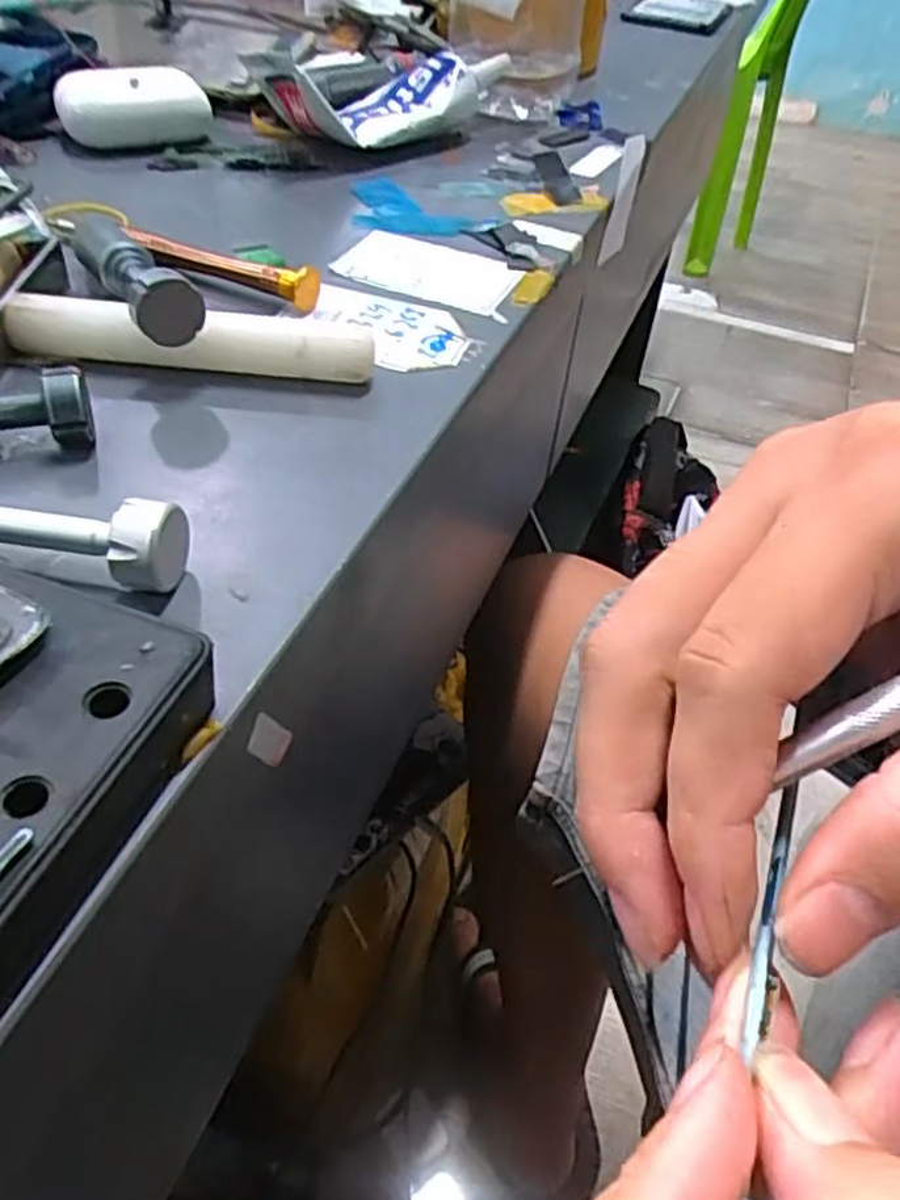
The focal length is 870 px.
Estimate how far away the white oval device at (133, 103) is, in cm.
35.8
